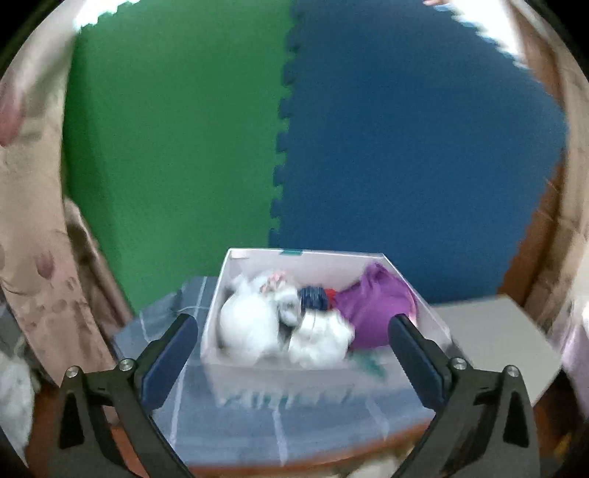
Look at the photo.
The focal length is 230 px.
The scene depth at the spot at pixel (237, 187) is 475 mm.
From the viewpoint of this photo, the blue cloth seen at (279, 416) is 218 mm away.
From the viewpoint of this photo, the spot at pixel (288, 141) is 431 mm away.
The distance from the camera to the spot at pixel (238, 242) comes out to 531 mm.
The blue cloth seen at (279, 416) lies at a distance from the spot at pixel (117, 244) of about 588 mm.
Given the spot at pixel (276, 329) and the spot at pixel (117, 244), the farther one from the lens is the spot at pixel (117, 244).
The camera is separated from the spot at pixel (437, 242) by 563 mm.
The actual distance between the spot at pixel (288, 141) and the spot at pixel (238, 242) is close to 258 mm.
